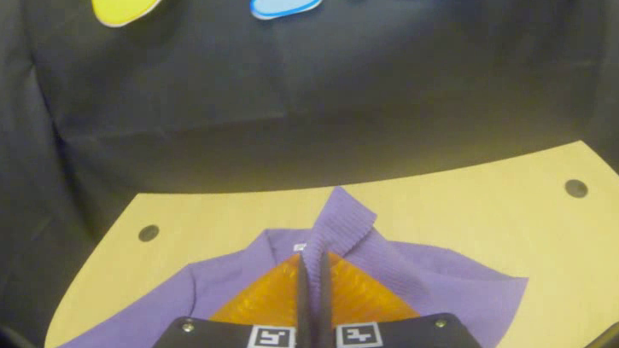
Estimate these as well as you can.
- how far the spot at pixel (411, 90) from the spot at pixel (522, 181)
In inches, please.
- Roughly 11.6 inches in a straight line.
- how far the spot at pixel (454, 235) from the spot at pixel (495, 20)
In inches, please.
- Roughly 15.0 inches in a straight line.
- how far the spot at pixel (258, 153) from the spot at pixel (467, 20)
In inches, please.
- Roughly 17.4 inches in a straight line.
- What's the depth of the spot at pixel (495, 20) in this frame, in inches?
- The spot at pixel (495, 20) sits about 11.0 inches away.
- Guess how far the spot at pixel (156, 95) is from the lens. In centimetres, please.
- Approximately 45.1 centimetres.
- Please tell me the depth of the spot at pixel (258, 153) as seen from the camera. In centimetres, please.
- About 50.4 centimetres.
